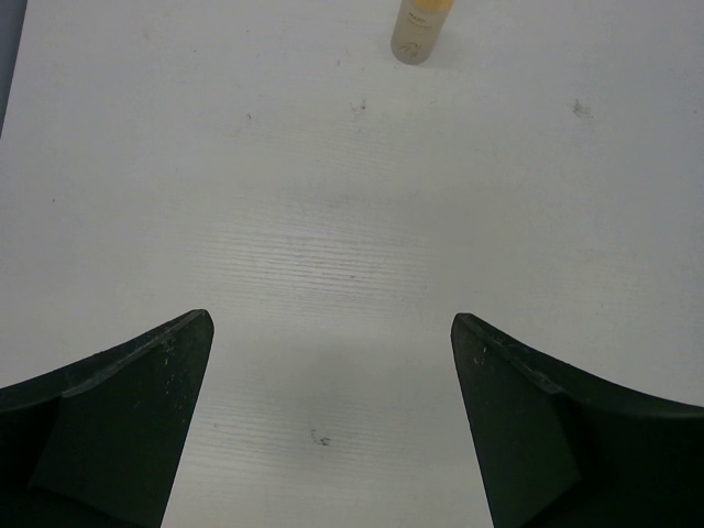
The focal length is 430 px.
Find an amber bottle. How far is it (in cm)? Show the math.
Position in the image: (422, 26)
Edges: (396, 22), (438, 34)
Size in the image = √((438 - 396)² + (34 - 22)²) = 44 px
Real size ≈ 3.3 cm
Distance = focal length · real size / size in the image = 430 · 3.3 / 44 = 32.2 cm
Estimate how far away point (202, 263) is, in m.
0.340
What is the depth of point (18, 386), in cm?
8.4
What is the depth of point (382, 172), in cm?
35.7
